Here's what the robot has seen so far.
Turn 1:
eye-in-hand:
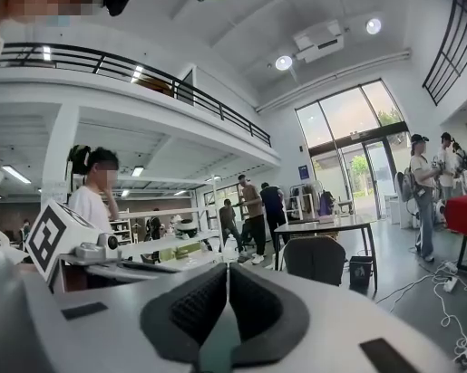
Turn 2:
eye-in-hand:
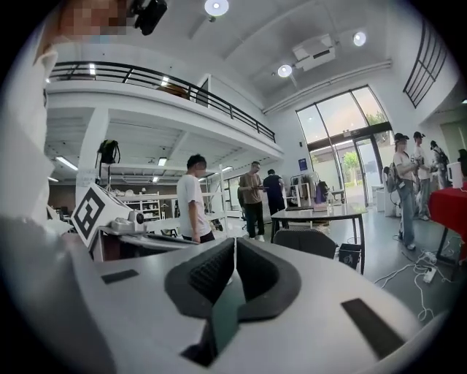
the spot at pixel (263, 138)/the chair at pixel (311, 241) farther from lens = spot at pixel (263, 138)
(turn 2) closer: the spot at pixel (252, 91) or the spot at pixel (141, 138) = spot at pixel (141, 138)
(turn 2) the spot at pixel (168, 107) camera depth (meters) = 1.54
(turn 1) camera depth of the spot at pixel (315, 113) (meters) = 4.55
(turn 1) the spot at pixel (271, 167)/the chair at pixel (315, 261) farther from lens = spot at pixel (271, 167)
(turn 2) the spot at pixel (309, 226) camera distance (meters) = 2.64
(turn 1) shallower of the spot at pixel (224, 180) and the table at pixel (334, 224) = table at pixel (334, 224)
